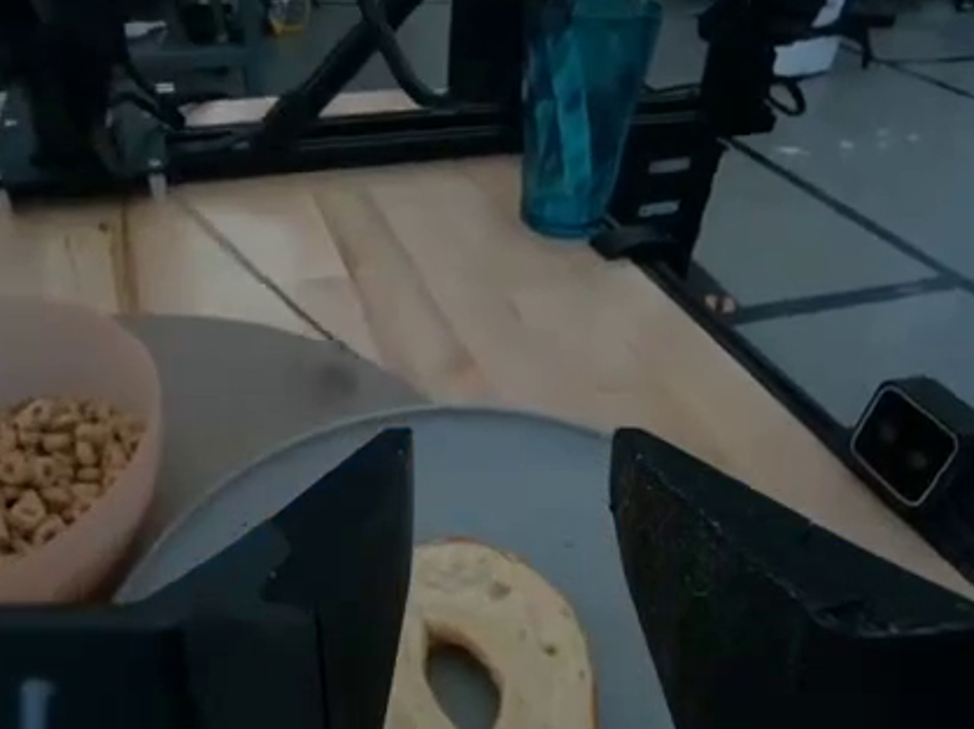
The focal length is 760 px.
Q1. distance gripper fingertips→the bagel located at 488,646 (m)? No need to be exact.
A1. Approx. 0.18m

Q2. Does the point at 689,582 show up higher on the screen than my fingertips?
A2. No

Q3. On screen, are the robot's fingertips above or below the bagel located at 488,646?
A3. Above

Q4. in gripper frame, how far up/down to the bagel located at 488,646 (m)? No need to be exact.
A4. Down: 0.14m

